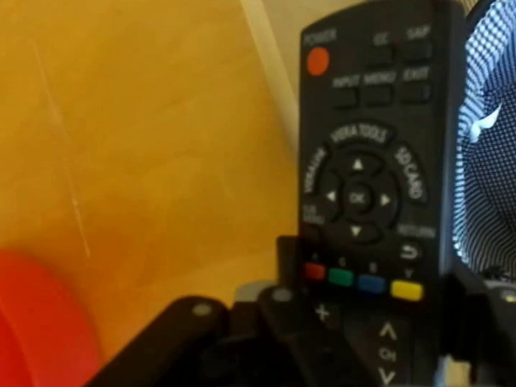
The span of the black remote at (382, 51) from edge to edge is 4 centimeters.
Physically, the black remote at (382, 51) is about 7 centimeters in length.
